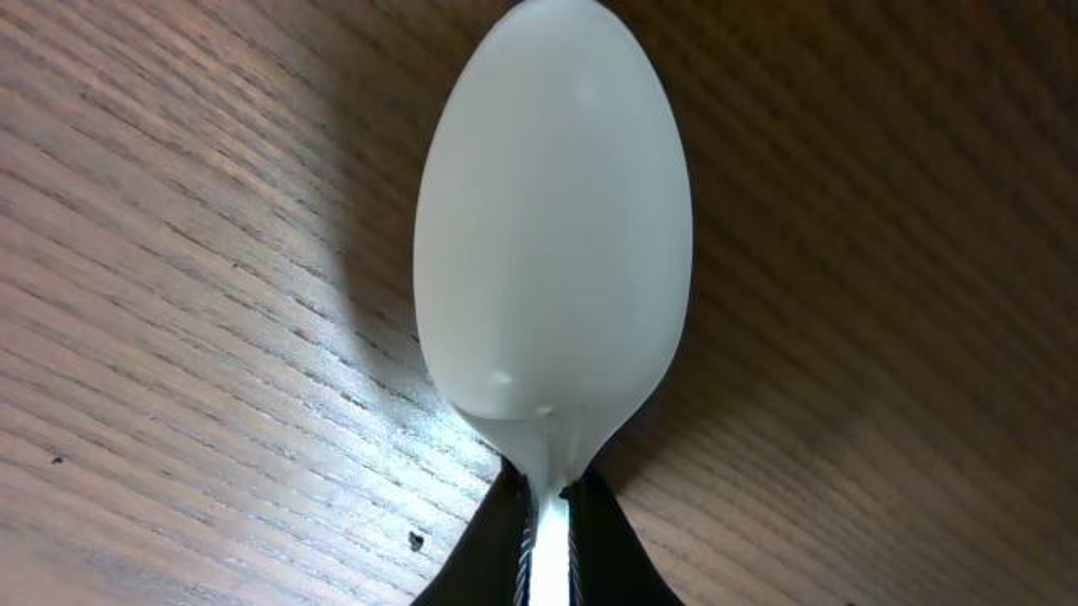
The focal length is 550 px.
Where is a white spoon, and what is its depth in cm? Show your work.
Location: (556, 217)
Edges: (416, 302), (686, 302)
Span in the image = 686 − 416 = 270 px
Real span ≈ 3.8 cm
Distance = focal length × real span ÷ span in the image = 550 × 3.8 ÷ 270 = 7.7 cm
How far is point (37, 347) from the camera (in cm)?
8.4
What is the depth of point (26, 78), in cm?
6.6
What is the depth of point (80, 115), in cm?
6.8
